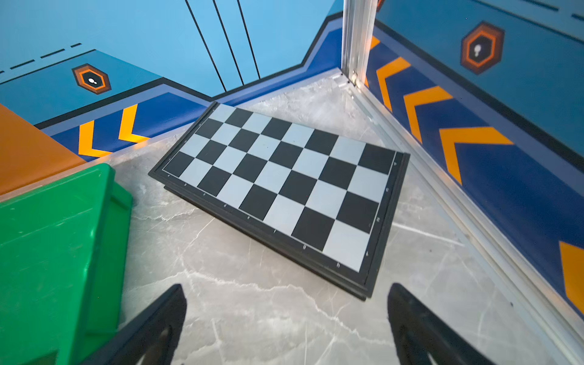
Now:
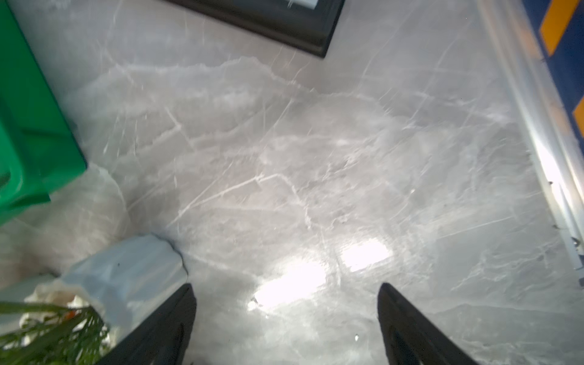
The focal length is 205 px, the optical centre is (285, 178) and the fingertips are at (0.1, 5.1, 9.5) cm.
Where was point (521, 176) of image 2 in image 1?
out of view
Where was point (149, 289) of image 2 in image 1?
out of view
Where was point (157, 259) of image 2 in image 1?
out of view
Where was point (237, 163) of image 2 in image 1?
out of view
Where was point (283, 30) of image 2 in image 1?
[329, 273]
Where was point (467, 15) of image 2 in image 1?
[490, 285]
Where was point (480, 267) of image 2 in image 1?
out of view
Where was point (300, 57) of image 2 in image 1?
[342, 294]
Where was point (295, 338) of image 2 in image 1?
out of view
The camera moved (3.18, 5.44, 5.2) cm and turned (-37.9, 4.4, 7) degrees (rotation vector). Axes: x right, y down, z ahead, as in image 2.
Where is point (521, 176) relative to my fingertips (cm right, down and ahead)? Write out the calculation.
In image 1: out of view, so can't triangulate
Depth by eye: about 17.5 cm
Right of the camera = (x - centre x) * depth / focal length = (521 - 285) * 17.5 / 205 = 20.1 cm
Down from the camera = (y - centre y) * depth / focal length = (176 - 178) * 17.5 / 205 = -0.2 cm
From the fingertips = (right, down, depth) - fingertips = (20.1, -0.2, 17.5) - (0.1, 5.1, 9.5) = (20.0, -5.3, 8.0) cm
Between the fingers? no
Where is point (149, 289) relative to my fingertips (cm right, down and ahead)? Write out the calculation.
In image 1: out of view, so can't triangulate
Depth by eye: about 17.8 cm
Right of the camera: about -11.9 cm
Down from the camera: about 9.0 cm
From the fingertips = (right, down, depth) - fingertips = (-11.9, 9.0, 17.8) - (0.1, 5.1, 9.5) = (-12.0, 3.9, 8.3) cm
Between the fingers? no
